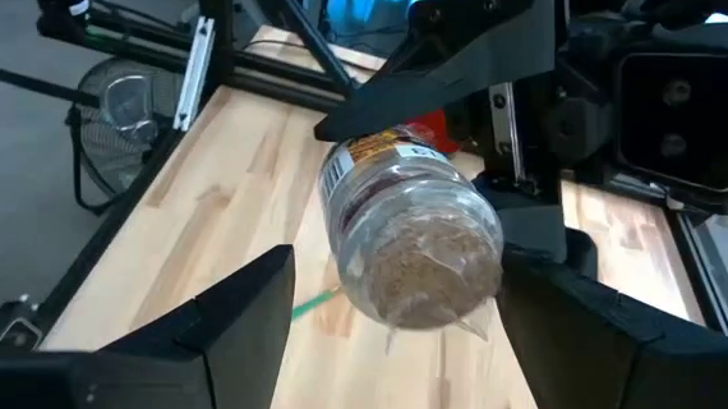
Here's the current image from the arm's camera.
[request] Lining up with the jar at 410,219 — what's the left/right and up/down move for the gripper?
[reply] right by 0 mm, up by 19 mm
